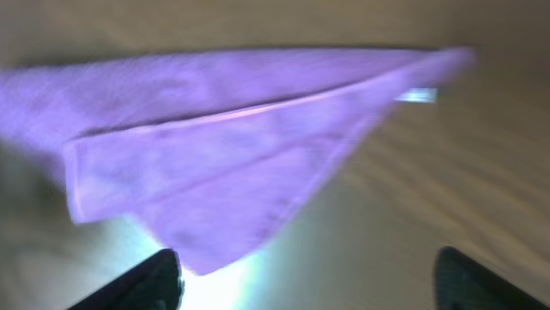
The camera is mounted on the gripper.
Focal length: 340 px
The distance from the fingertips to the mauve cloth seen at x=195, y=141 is 20.6 cm.
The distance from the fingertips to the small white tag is 19.2 cm.
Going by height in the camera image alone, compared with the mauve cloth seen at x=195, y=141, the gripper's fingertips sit lower.
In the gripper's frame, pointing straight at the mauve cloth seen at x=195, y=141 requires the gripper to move down.
